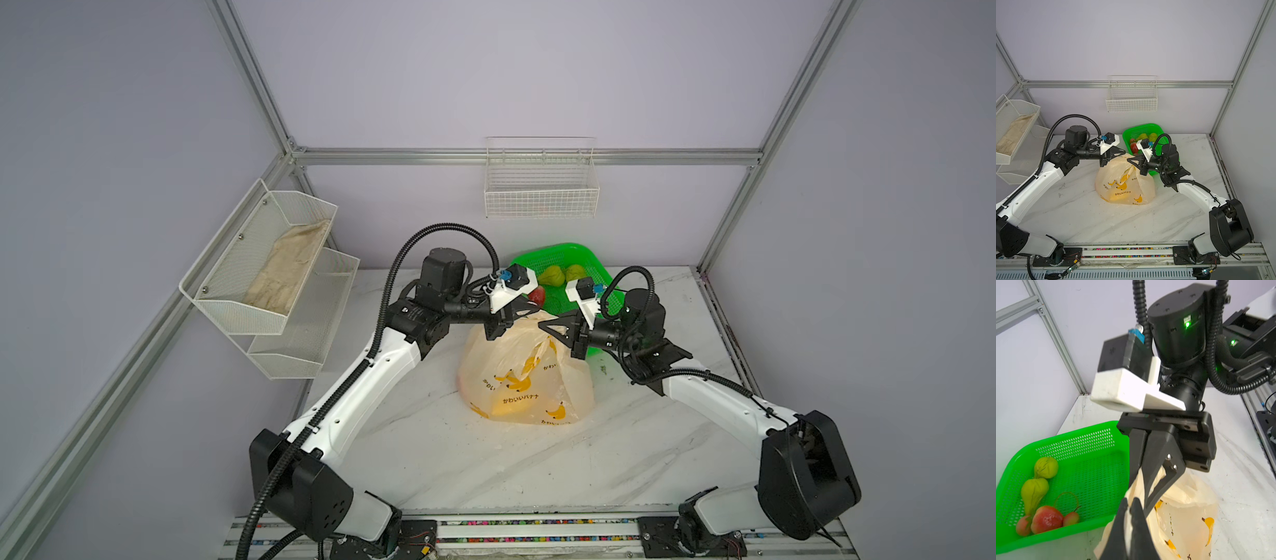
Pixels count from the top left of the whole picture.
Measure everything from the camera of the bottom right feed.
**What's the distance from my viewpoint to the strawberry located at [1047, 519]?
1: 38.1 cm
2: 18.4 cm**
1

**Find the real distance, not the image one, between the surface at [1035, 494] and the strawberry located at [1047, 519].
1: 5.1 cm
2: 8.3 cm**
2

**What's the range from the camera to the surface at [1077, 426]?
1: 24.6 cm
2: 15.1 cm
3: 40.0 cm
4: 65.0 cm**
4

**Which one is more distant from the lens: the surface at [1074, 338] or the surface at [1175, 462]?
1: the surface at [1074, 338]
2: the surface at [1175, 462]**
1

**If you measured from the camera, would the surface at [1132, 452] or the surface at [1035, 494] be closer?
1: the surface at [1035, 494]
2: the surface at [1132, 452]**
2

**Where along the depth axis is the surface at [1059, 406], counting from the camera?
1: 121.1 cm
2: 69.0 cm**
2

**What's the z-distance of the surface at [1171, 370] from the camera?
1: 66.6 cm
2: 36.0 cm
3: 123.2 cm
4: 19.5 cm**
4

